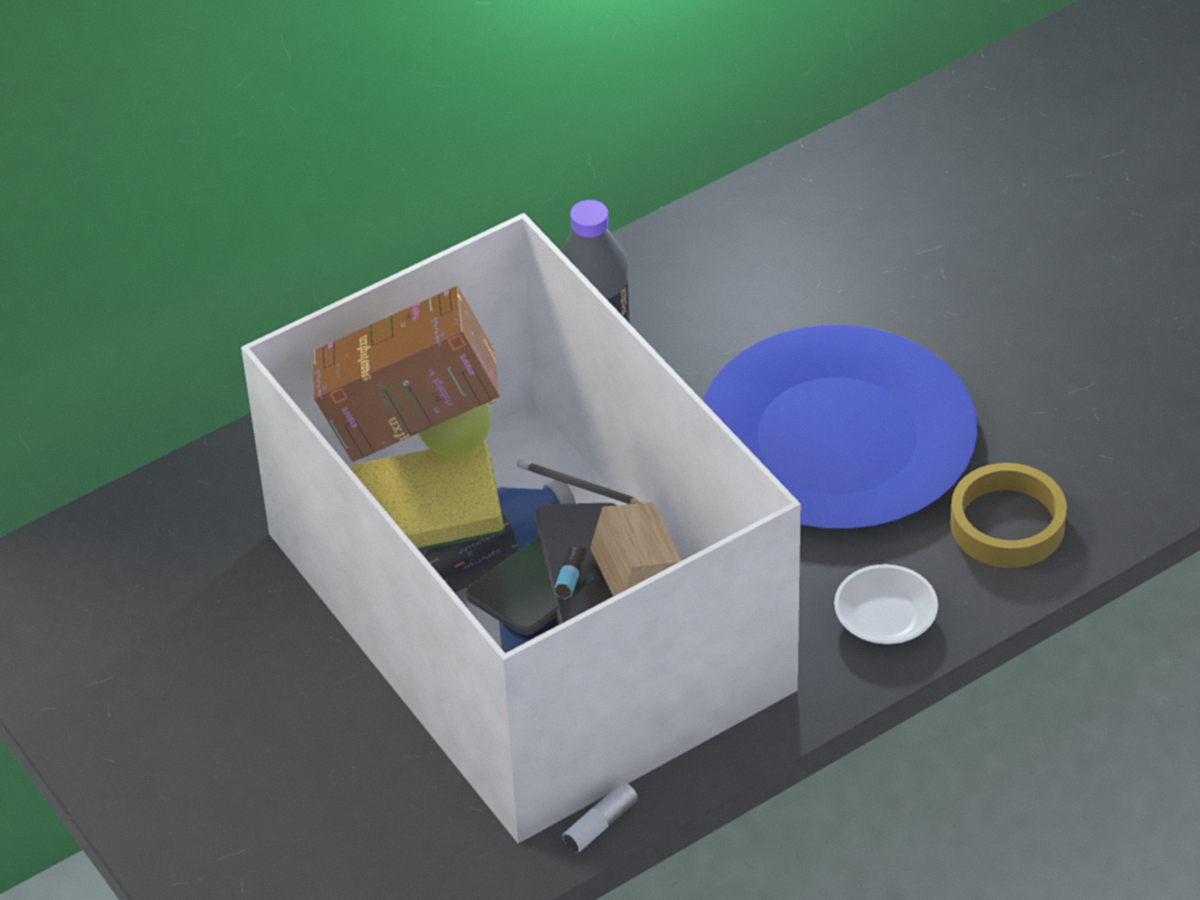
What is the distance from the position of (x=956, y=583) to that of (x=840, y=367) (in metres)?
0.25

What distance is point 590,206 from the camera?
9.603 ft

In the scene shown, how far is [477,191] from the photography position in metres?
3.23

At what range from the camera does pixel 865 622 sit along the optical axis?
285.0 centimetres

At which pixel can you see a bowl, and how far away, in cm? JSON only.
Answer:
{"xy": [886, 604], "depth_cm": 286.2}

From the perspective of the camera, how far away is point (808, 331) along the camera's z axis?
3053mm

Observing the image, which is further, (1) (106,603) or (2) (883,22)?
(2) (883,22)

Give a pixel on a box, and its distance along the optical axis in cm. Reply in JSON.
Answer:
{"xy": [404, 374], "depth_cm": 272.3}

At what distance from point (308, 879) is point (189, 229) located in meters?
0.63

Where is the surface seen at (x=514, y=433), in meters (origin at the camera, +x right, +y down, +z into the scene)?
(-0.072, -0.014, 3.002)

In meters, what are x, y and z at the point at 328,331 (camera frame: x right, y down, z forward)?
(-0.213, -0.093, 2.817)

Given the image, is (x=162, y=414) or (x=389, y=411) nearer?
(x=389, y=411)

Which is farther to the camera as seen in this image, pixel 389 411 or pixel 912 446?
pixel 912 446

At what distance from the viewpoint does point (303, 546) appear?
286.9cm

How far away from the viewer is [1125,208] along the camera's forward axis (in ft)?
10.39

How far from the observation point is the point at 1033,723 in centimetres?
355.9

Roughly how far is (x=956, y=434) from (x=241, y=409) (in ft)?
2.19

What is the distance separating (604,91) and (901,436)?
0.48 metres

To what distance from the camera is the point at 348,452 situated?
9.041 ft
